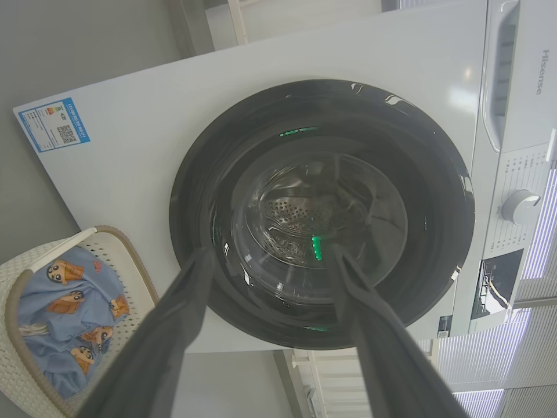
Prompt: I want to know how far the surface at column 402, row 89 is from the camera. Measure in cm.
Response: approx. 35.3 cm

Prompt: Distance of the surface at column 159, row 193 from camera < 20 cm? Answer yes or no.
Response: no

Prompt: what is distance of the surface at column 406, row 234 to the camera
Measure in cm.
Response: approx. 45.9 cm

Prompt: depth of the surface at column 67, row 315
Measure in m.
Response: approx. 0.403 m

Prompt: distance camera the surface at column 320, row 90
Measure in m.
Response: approx. 0.342 m

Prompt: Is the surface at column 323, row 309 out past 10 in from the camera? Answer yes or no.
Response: yes

